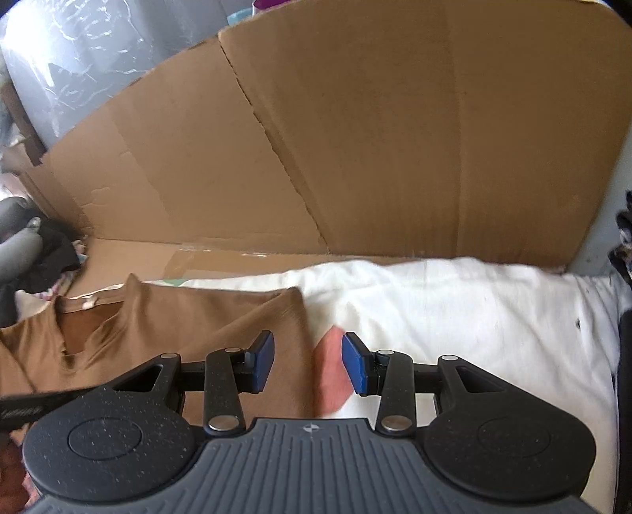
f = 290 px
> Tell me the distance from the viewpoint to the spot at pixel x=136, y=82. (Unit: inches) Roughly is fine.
Roughly 8 in.
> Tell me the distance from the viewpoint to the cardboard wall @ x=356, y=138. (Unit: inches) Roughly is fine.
Roughly 7 in.
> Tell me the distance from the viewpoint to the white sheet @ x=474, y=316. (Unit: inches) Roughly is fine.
Roughly 7 in.
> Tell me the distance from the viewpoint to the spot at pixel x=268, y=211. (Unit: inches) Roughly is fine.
Roughly 11 in.
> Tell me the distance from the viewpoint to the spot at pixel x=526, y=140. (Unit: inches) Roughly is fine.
Roughly 5 in.
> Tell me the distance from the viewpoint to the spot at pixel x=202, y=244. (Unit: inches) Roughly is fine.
Roughly 15 in.
